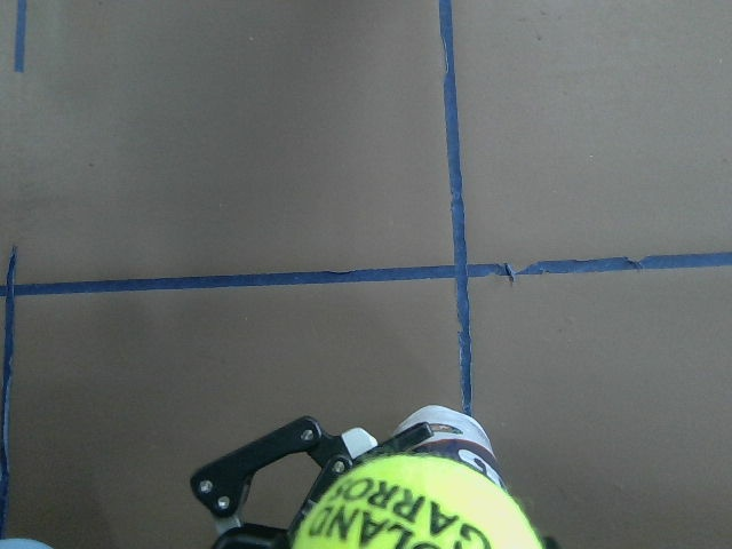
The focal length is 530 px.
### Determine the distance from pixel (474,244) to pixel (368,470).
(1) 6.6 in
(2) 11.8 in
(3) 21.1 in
2

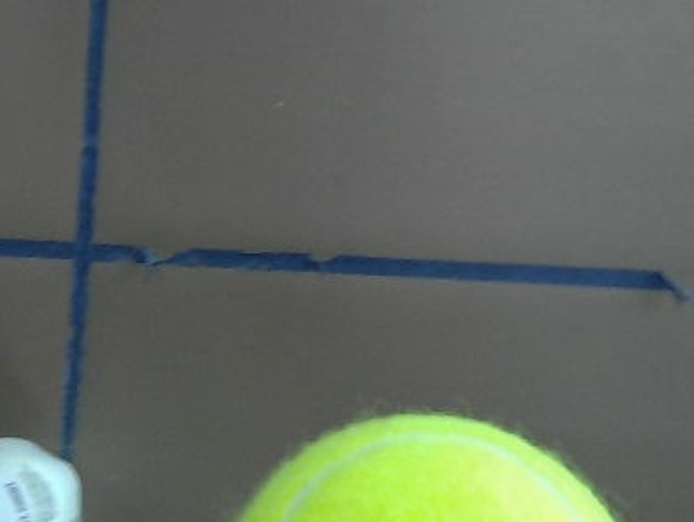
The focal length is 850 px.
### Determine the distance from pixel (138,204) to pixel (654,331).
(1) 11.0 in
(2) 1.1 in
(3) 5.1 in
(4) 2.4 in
1

